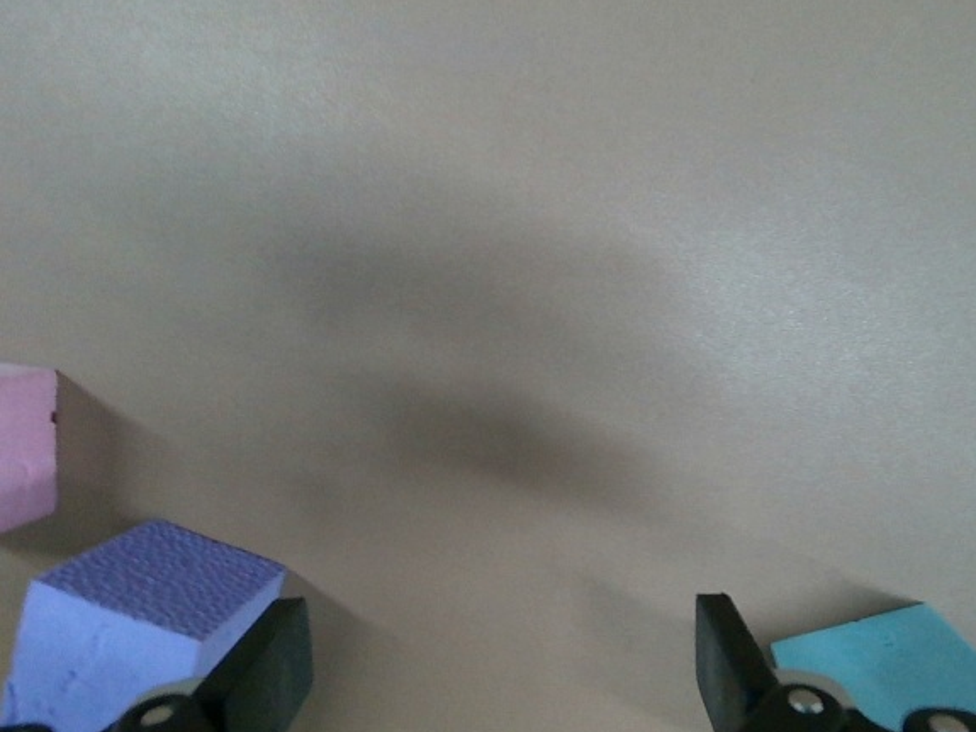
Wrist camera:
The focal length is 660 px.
If a robot misplaced the light blue block near <908, 670> onto the purple block near <136, 610>'s location, which direction in the image fixes it, left or right?

right

If we keep only the pixel columns to the left of the light blue block near <908, 670>'s center, is the purple block near <136, 610>'s center kept?

yes

